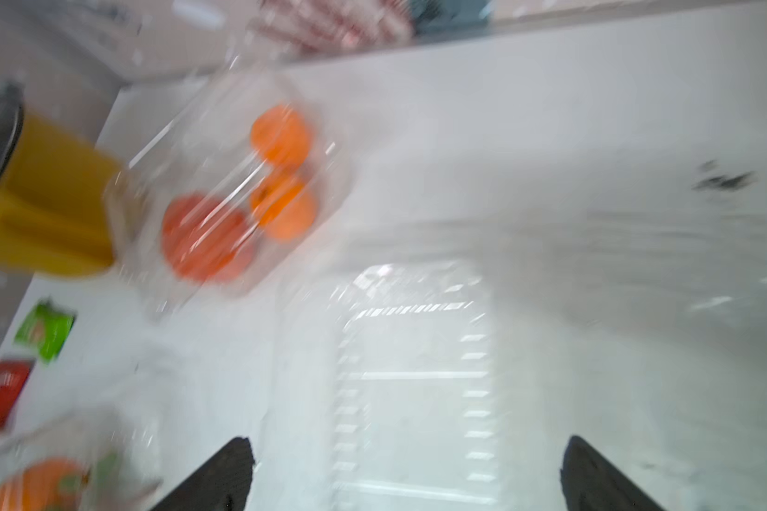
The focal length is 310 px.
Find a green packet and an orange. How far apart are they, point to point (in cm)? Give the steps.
Green packet: at (44, 329), depth ≈ 39.3 cm
Orange: at (280, 130), depth ≈ 30.5 cm
Difference across the image ≈ 38.6 cm
Depth difference = 39.3 − 30.5 = 8.8 cm
Total distance = √(difference across the image² + depth difference²) = √(38.6² + 8.8²) = 39.6 cm
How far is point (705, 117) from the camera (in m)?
0.221
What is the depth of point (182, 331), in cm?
33.1
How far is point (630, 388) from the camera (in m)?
0.193
